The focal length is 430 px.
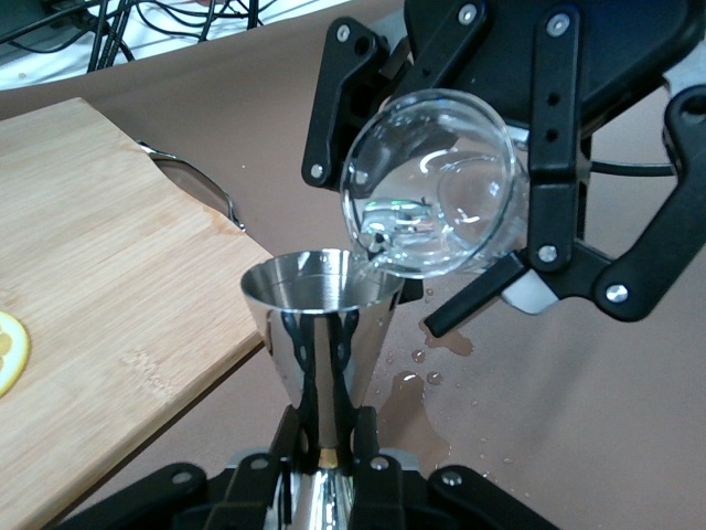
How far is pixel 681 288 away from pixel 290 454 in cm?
33.7

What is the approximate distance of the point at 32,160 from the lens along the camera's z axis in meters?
0.271

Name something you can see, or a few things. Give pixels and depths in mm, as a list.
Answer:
- cup (436, 182): 125 mm
- jigger (320, 331): 108 mm

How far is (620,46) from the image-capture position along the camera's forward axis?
10.6 cm

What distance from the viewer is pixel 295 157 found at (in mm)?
342

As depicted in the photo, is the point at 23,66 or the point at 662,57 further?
the point at 23,66

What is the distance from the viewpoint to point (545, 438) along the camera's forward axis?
0.235 m

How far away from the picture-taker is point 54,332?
206 millimetres

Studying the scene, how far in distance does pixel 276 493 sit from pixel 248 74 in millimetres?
389

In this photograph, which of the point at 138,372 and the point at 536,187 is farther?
the point at 138,372

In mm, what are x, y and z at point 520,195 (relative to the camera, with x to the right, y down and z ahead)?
(44, -20, 115)

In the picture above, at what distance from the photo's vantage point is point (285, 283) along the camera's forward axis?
0.138m

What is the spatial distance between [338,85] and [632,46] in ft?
0.276

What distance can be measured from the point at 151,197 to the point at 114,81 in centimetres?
16.8

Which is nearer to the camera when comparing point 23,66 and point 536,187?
point 536,187

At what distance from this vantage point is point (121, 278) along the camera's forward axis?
0.230 metres

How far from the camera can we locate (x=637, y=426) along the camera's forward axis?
25.0 cm

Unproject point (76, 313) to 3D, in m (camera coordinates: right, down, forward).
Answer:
(-0.141, 0.022, 0.214)
